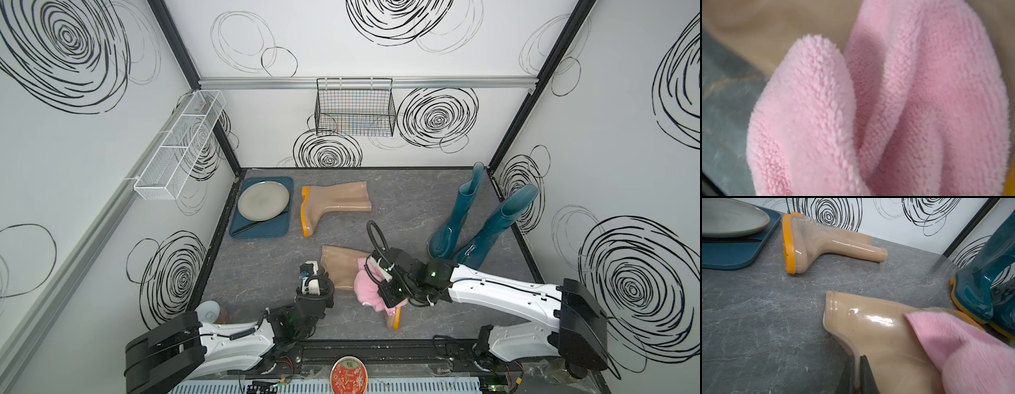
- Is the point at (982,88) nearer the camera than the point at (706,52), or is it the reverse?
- The point at (982,88)
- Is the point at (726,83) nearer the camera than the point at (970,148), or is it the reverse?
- The point at (970,148)
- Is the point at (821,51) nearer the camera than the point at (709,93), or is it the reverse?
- The point at (821,51)
